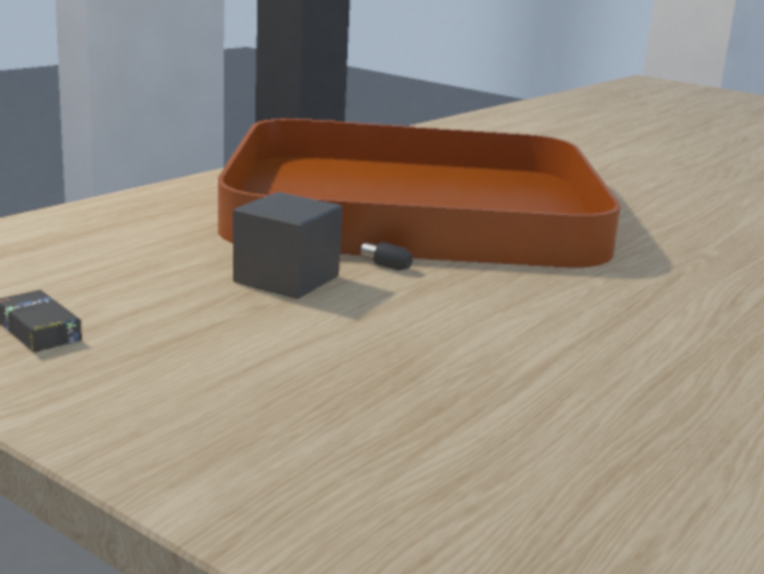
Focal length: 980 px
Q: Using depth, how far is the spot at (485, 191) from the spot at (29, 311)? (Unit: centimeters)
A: 45.2 cm
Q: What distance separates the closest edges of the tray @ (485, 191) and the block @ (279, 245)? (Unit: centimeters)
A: 2.2 cm
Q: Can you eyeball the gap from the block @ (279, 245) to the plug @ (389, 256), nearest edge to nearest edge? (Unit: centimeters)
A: 3.1 cm
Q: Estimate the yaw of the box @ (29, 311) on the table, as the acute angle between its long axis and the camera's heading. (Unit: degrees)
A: 42°
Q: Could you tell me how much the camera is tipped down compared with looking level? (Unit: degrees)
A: 22°
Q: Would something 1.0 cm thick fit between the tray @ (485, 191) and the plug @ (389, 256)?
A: No
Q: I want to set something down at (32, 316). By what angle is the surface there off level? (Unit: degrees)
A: 1°
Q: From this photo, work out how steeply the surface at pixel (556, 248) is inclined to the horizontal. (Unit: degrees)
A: 90°
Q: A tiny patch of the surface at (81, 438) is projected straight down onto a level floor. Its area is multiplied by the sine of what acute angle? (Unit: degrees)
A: 90°
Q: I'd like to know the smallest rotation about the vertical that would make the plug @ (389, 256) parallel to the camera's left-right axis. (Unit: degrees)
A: 32°
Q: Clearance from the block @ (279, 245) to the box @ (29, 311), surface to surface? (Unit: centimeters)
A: 11.9 cm
